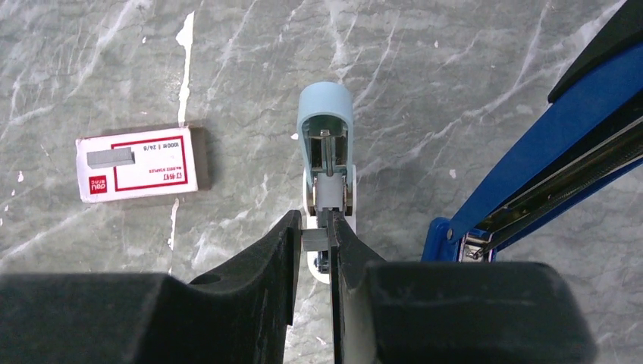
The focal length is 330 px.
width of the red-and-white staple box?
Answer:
1.5 inches
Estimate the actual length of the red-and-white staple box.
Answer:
2.8 inches
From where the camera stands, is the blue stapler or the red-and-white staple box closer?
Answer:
the blue stapler
